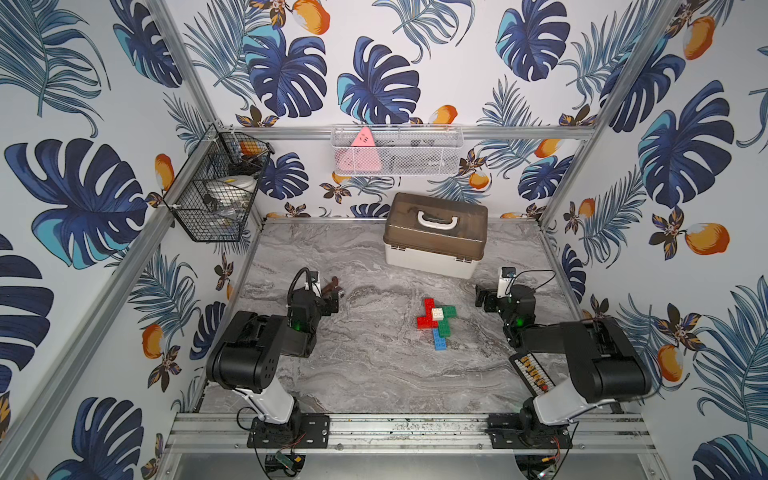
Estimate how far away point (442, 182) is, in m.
1.135
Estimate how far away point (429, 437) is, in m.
0.756
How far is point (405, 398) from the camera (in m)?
0.815
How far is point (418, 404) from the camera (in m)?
0.806
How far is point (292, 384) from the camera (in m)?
0.836
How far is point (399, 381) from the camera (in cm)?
84.5
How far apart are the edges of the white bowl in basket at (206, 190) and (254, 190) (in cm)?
12.3
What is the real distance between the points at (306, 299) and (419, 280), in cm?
44.0
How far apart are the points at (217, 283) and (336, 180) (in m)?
0.548
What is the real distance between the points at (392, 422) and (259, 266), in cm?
69.8
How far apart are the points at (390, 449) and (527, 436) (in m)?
0.327
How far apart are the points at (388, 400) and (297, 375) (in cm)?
26.8
